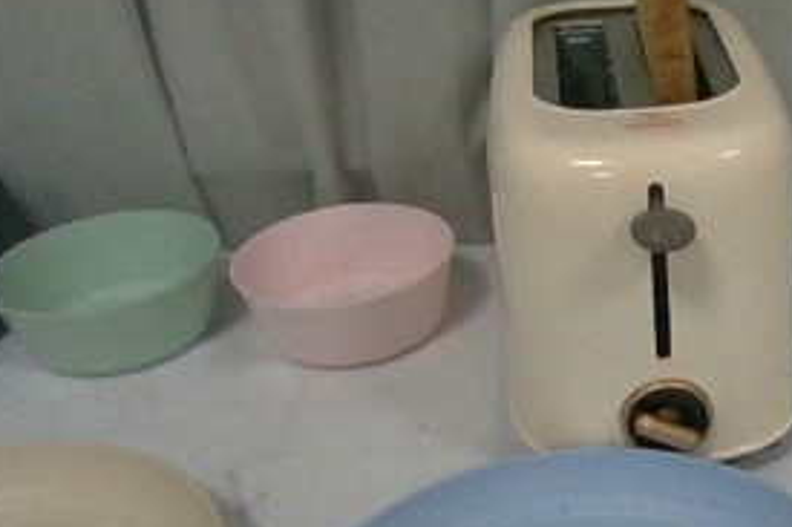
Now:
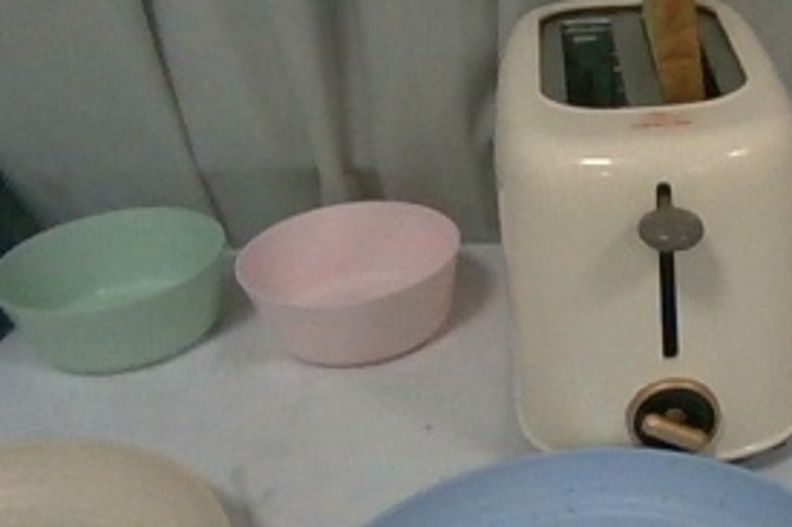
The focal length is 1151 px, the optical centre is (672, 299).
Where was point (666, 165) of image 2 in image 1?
[658, 166]
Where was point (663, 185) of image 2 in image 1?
[655, 186]
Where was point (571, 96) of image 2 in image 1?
[564, 97]
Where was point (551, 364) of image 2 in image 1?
[545, 365]
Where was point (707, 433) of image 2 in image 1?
[699, 433]
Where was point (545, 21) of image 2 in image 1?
[538, 23]
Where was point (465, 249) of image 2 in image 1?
[459, 250]
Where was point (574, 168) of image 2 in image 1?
[567, 169]
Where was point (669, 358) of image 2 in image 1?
[662, 359]
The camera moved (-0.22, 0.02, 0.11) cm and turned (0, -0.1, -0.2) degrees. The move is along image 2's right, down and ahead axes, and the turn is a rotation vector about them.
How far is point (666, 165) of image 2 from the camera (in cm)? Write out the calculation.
In image 1: (658, 166)
Lens distortion: small
With the camera's turn undone = (658, 166) rotated by (0, 0.1, 0.2) degrees = (660, 166)
Parallax in x = 660 − 666 = -6 px, too small to triangulate
Depth by eye ≈ 44.8 cm
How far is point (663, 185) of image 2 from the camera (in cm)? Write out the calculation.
In image 1: (655, 186)
Lens distortion: small
With the camera's turn undone = (655, 186) rotated by (0, 0.1, 0.2) degrees = (657, 186)
Parallax in x = 657 − 663 = -6 px, too small to triangulate
Depth by eye ≈ 44.8 cm
